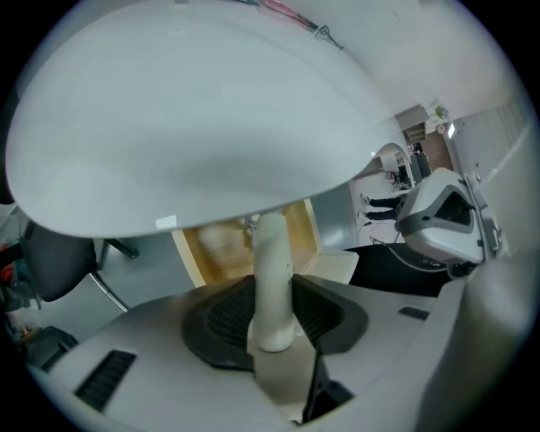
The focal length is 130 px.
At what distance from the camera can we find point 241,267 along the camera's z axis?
269mm

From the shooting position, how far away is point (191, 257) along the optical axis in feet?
0.466

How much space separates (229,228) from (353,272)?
9.63 inches

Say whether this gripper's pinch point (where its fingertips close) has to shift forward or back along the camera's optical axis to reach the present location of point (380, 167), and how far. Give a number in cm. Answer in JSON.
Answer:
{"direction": "forward", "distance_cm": 98.2}

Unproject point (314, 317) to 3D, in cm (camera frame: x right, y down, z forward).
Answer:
(2.8, 6.5, 6.6)

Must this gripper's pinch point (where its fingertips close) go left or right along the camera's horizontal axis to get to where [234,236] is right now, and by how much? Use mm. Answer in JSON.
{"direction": "left", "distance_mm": 86}

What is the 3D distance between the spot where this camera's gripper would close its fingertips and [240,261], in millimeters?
183

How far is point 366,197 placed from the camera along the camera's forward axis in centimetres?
204.7

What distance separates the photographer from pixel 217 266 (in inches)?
9.71

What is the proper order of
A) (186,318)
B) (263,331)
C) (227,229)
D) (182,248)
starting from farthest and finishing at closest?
(227,229) > (182,248) > (263,331) > (186,318)

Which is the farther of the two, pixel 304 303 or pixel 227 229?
pixel 227 229

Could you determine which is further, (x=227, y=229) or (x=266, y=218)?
(x=227, y=229)

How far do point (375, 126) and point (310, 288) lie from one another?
0.666 ft

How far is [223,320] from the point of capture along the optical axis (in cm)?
5.6

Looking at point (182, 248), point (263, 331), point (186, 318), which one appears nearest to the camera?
point (186, 318)

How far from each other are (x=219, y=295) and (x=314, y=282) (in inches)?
2.44

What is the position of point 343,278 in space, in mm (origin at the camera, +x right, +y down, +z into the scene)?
(110, 96, 165)

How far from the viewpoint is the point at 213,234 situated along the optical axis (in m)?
0.248

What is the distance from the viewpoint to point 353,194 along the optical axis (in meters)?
1.872

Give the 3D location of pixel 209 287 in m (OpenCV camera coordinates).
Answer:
(-0.039, 0.047, 0.072)

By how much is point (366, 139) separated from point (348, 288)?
0.440ft

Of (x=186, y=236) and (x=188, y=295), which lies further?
(x=186, y=236)

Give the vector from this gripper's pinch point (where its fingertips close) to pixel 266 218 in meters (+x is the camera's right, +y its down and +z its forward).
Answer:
(-0.012, -0.050, 0.000)

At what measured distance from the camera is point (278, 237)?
10.6 centimetres

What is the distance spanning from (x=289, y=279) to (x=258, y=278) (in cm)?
2.5

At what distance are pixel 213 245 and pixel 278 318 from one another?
20.8 cm

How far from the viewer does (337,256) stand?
20.0cm
